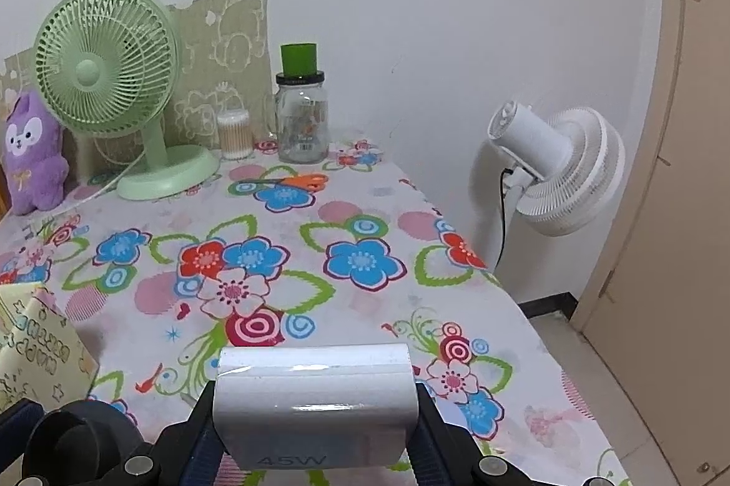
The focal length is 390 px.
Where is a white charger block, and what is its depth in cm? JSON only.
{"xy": [316, 410], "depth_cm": 9.7}
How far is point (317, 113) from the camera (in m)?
0.525
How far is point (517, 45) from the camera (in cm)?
60.5
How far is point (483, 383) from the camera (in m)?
0.267
